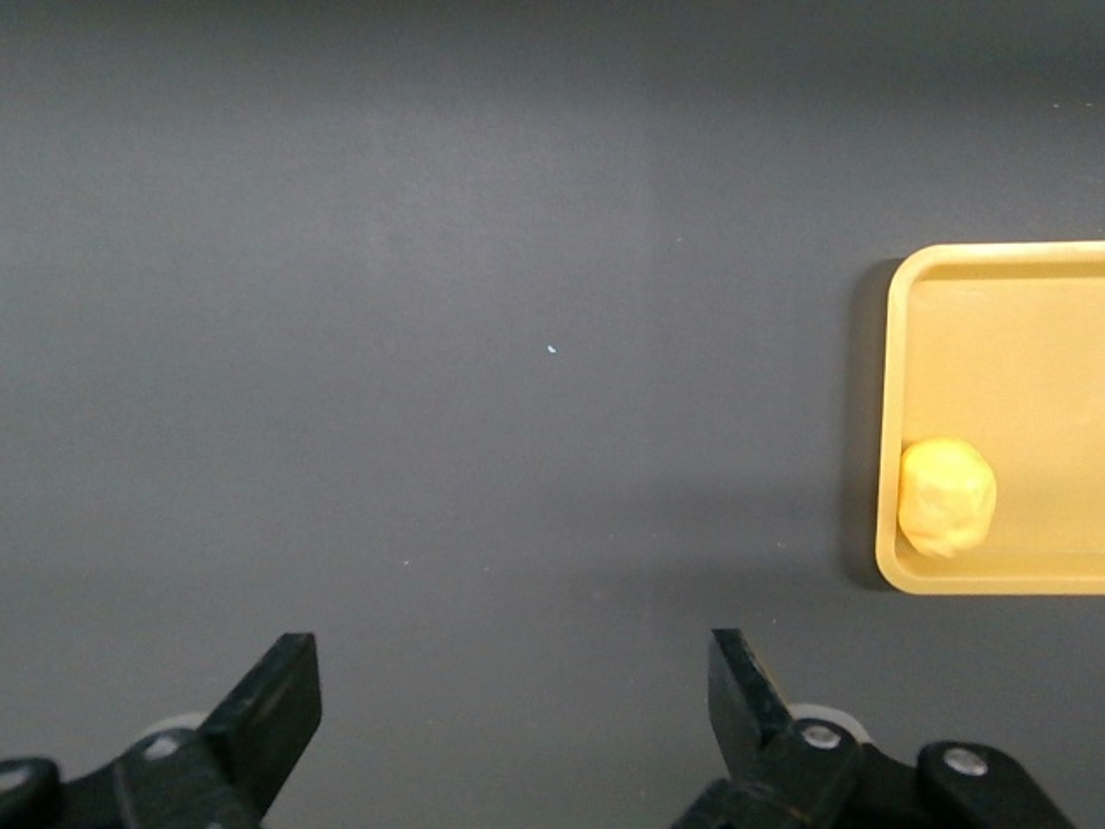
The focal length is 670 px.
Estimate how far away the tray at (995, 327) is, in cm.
50.8
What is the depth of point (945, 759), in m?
0.098
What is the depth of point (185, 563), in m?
0.569
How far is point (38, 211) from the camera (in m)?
0.532
